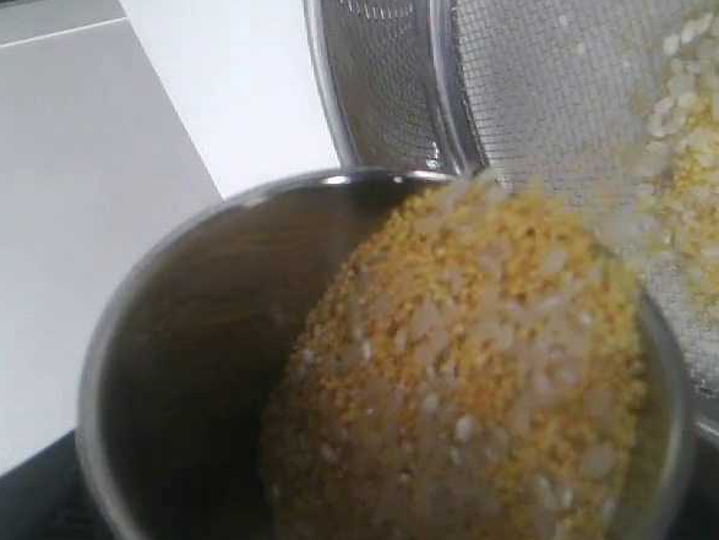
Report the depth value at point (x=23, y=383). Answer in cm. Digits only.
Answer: 77.0
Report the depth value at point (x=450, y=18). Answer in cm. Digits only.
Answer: 18.0
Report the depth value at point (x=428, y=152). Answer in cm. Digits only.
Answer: 19.4
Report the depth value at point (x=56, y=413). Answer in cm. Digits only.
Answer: 77.8
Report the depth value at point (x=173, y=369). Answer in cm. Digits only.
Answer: 9.8
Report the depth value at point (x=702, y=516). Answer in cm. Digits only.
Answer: 6.7
